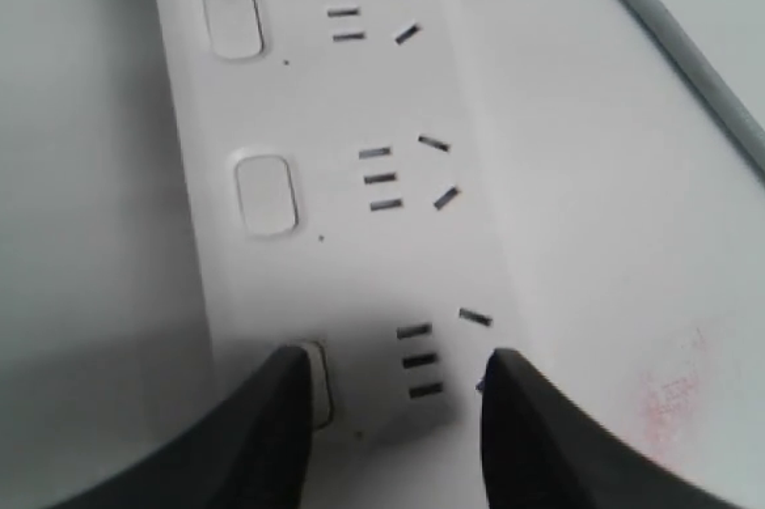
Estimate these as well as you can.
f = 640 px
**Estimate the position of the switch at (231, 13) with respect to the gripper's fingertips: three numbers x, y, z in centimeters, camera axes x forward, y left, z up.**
2.4, 3.7, 8.6

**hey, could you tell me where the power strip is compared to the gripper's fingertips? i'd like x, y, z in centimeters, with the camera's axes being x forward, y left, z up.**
1.8, 1.0, 3.5

